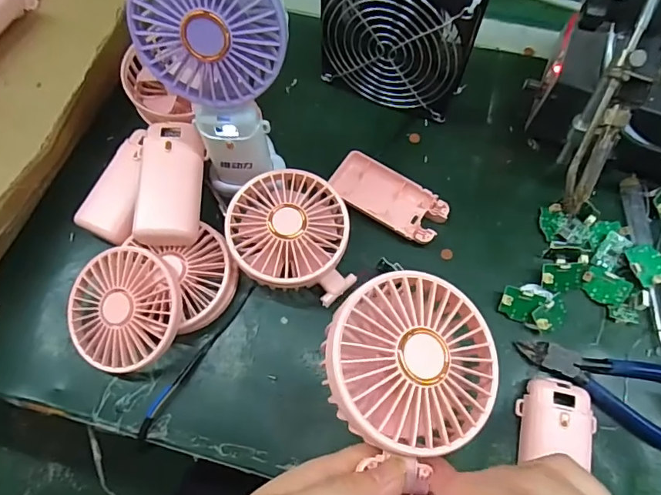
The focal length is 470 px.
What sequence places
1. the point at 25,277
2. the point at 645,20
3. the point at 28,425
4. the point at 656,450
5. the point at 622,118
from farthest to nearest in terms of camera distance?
1. the point at 28,425
2. the point at 25,277
3. the point at 656,450
4. the point at 622,118
5. the point at 645,20

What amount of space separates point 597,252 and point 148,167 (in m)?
0.348

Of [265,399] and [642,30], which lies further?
[265,399]

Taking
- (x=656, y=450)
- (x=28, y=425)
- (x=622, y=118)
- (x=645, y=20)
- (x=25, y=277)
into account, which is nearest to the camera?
(x=645, y=20)

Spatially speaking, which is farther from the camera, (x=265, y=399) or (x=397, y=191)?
(x=397, y=191)

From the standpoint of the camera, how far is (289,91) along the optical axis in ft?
1.419

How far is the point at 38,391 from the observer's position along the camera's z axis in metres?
0.336

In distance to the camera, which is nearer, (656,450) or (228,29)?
(228,29)

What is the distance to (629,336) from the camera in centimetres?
34.3

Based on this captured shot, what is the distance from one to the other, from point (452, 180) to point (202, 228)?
0.210 meters

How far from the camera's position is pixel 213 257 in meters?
0.363

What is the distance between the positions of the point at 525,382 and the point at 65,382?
0.332 meters

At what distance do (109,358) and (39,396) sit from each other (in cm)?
6.4

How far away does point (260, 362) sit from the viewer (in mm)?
344

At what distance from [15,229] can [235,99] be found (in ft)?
0.708

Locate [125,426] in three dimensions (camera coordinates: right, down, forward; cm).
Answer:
(-14.3, 12.5, 32.5)

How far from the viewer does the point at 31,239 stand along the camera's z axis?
38.0 cm

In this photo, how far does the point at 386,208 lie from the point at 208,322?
168 mm

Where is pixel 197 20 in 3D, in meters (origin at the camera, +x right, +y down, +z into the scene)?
(-0.074, -0.126, 0.259)

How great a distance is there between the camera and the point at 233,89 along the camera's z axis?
0.289 meters

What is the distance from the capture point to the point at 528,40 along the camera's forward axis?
44.4cm

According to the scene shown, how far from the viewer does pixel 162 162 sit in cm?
34.0

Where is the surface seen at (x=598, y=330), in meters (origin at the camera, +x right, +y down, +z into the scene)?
(0.199, 0.062, 0.346)
